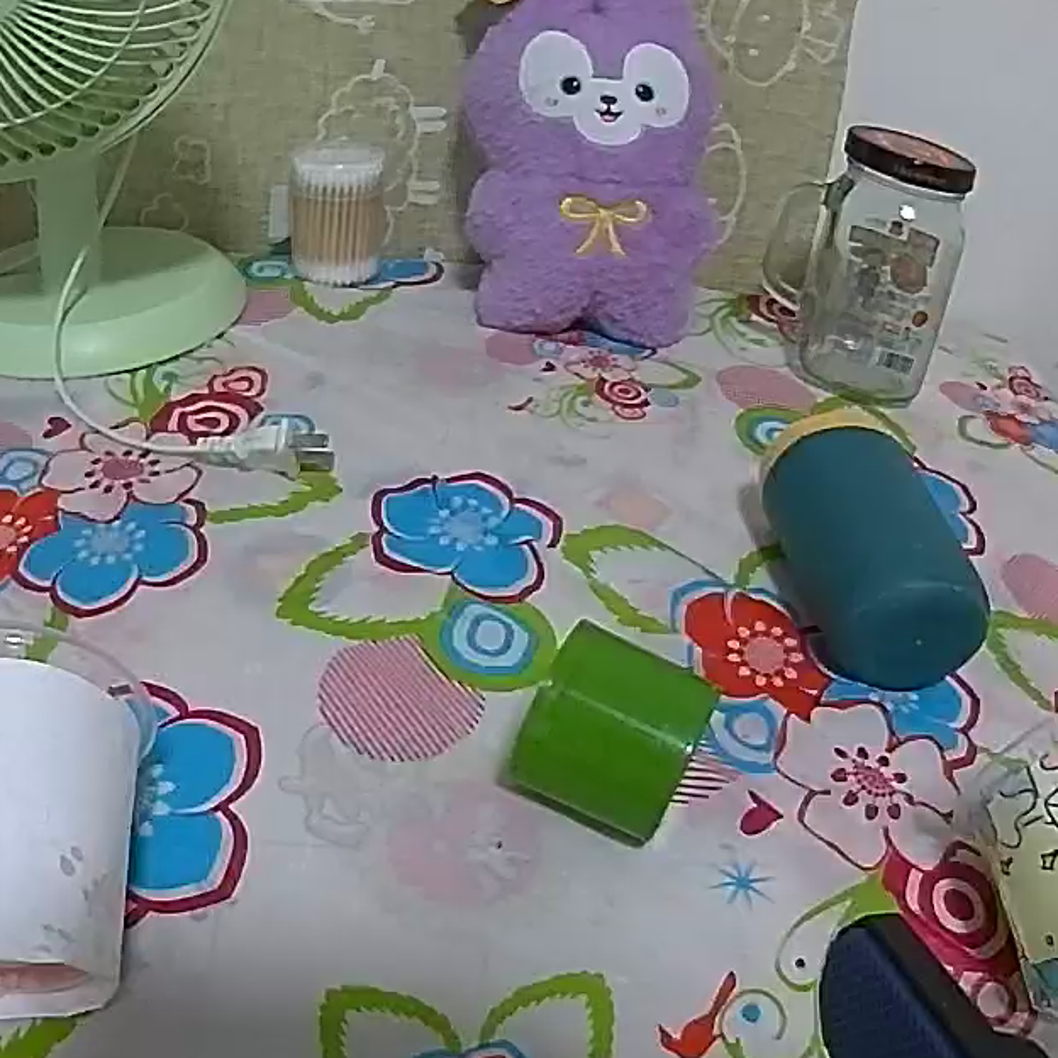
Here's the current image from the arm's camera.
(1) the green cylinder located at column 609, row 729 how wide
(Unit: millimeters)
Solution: Approximately 45 mm.
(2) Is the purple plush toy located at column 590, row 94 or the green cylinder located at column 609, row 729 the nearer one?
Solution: The green cylinder.
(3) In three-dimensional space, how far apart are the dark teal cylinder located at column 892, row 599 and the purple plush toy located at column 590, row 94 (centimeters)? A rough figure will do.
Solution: Approximately 32 cm.
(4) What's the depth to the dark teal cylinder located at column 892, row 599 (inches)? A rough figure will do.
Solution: Approximately 13 in.
